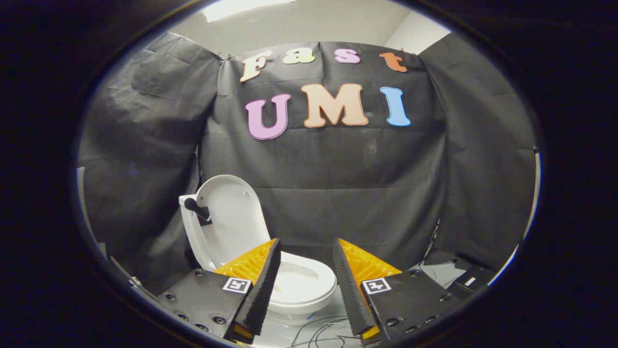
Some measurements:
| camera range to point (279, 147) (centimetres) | 83.4 |
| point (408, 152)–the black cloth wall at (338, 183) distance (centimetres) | 45.0 |
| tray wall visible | No |
